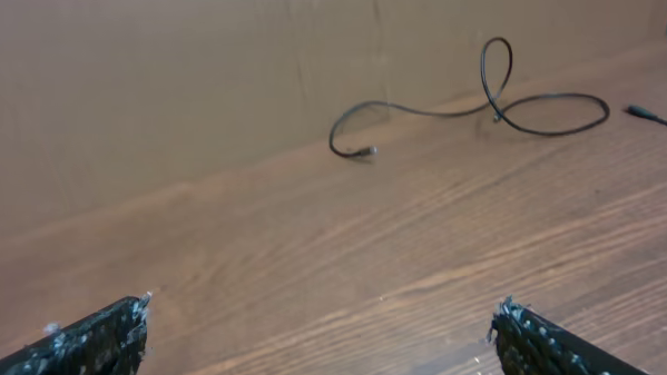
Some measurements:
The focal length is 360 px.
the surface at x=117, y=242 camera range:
470 mm
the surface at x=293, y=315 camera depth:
315 mm
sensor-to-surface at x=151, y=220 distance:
503 mm
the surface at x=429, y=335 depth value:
276 mm
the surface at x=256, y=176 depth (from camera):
568 mm
